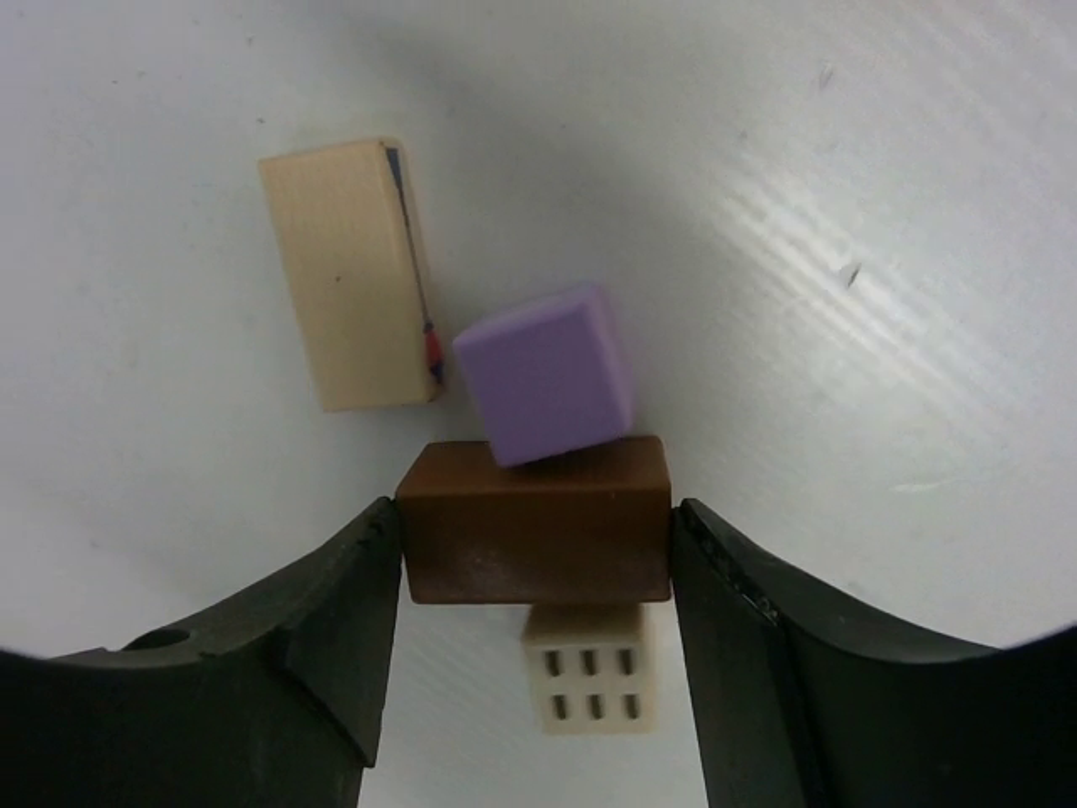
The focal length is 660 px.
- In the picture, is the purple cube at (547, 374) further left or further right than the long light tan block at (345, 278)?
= right
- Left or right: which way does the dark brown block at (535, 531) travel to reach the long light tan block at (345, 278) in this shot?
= left
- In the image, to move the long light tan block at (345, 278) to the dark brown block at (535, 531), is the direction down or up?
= down
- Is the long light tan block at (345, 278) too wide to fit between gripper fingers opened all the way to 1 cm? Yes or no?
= yes
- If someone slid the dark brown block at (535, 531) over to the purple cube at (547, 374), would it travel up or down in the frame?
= up
